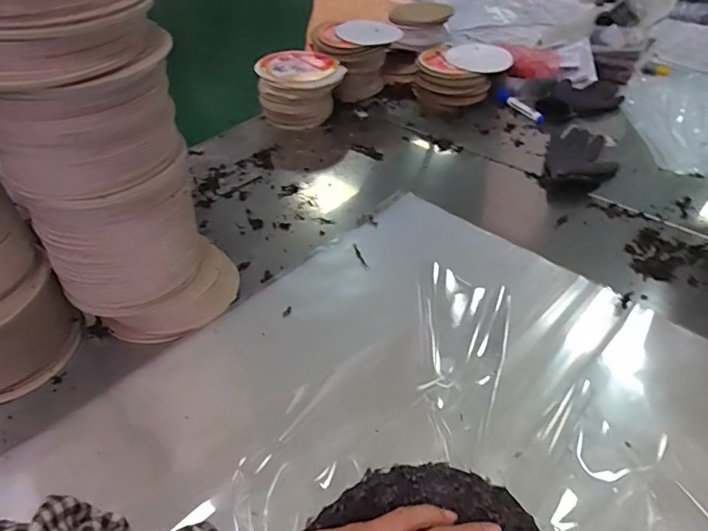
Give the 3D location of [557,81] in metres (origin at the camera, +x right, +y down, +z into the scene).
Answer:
(0.431, -0.390, 1.074)

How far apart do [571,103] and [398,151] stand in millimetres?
396

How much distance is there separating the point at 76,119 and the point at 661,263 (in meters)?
0.732

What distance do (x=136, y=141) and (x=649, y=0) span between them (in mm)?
1167

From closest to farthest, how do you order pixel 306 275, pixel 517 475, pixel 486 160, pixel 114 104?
1. pixel 114 104
2. pixel 517 475
3. pixel 306 275
4. pixel 486 160

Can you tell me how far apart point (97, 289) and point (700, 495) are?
60.0cm

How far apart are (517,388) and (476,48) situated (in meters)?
0.791

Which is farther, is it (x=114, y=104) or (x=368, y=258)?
(x=368, y=258)

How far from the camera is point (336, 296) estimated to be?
2.133 ft

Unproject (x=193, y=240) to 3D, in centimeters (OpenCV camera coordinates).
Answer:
(-18.3, -2.8, 57.7)

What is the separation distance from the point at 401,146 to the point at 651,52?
720 mm

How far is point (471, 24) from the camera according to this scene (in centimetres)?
133.5

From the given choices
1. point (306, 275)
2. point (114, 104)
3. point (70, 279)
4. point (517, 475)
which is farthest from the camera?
point (306, 275)

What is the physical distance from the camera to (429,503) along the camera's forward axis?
0.353m

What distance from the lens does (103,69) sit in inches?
15.43

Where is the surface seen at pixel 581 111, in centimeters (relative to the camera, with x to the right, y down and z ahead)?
(46.0, -31.0, 102.3)

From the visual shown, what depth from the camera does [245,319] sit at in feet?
2.048

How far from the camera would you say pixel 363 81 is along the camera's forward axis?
3.433 feet

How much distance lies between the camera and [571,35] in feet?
3.768

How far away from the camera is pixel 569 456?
0.485 metres

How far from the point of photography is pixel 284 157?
0.911 m

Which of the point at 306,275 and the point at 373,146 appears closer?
the point at 306,275

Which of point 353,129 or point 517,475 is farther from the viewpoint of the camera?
point 353,129
